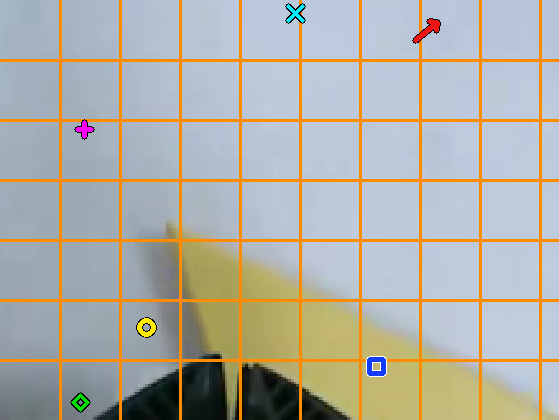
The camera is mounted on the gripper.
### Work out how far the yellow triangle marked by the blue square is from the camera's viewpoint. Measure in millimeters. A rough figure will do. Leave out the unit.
176

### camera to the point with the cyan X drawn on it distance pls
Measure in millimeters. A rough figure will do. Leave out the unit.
209

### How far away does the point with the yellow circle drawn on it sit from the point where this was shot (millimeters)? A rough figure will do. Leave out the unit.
178

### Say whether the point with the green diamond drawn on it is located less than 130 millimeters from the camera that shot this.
no

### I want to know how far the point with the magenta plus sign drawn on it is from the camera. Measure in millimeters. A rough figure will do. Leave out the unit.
189

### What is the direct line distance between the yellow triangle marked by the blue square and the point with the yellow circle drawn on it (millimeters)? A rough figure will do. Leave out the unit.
56

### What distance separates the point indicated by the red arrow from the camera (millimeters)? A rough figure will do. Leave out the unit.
214

